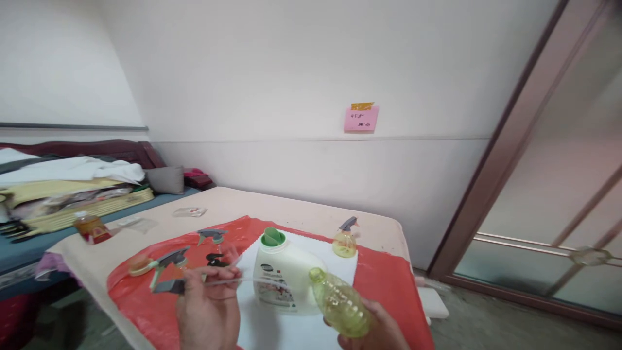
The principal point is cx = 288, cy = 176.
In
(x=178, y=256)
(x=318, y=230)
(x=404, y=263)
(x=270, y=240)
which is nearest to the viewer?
(x=270, y=240)

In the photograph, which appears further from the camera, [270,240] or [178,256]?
[178,256]

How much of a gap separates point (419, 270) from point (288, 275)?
3.528 ft

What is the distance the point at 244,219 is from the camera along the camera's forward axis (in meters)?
0.760

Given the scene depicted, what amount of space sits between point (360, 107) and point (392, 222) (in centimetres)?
74.9

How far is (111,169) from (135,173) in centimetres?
12.0

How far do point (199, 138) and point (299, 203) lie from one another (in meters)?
1.146

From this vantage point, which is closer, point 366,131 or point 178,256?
point 178,256

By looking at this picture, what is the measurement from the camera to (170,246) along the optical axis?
0.600 metres

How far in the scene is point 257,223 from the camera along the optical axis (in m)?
0.736

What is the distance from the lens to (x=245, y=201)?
0.993 metres

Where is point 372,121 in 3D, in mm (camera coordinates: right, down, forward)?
(387, -333, 706)

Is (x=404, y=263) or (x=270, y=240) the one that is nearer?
(x=270, y=240)

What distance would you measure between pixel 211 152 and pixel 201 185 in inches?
14.88

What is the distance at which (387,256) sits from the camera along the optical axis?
0.538 metres

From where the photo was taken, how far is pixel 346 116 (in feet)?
2.435

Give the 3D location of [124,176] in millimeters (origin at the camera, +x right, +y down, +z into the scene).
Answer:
(-1042, 6, 975)

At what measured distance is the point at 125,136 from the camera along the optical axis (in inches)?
58.17

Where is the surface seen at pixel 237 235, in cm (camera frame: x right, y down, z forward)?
(-21.4, 33.8, 64.7)

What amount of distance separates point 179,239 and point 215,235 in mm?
290

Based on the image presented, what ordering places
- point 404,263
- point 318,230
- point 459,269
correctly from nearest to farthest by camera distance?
point 404,263, point 318,230, point 459,269

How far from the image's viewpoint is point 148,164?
1.412m

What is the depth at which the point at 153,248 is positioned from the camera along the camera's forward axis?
1.930ft
